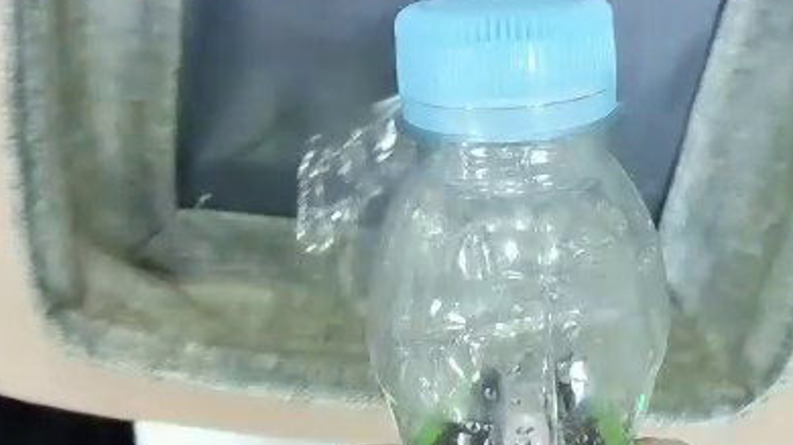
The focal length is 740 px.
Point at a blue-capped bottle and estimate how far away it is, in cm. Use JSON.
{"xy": [517, 301], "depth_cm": 9.9}
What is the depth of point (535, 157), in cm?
9.8
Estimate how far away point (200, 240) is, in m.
0.296
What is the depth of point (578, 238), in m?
0.099
